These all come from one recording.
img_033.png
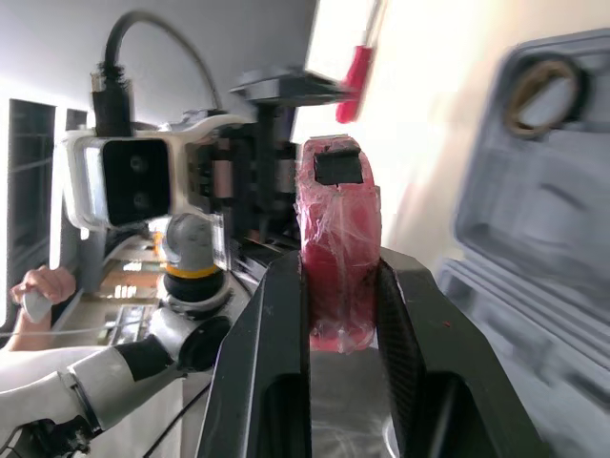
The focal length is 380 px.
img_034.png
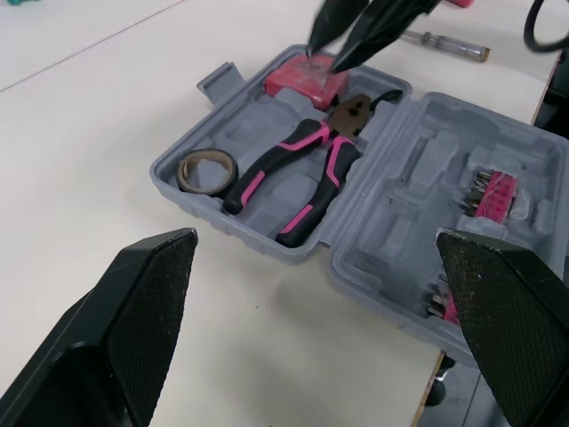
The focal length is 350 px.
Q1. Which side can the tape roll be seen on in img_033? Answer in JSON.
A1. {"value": "right"}

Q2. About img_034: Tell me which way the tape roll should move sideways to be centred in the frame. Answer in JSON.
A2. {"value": "right"}

